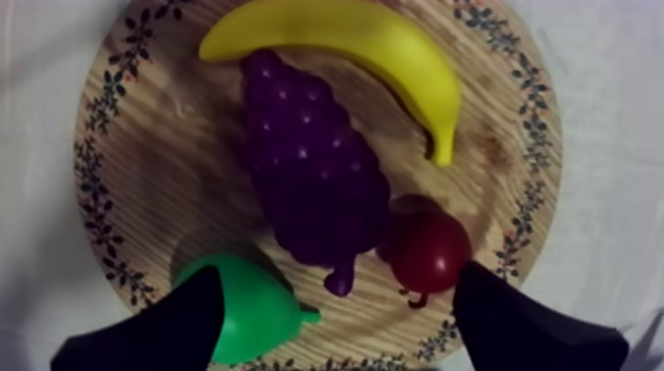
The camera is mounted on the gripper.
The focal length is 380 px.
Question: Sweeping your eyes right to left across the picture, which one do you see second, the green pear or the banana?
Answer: the green pear

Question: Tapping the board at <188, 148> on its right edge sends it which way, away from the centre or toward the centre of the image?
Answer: away from the centre

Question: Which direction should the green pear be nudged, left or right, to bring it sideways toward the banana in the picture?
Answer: right

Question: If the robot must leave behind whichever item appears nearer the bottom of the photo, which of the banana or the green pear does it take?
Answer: the banana

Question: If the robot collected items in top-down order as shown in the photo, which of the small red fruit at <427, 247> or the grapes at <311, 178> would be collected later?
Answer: the small red fruit

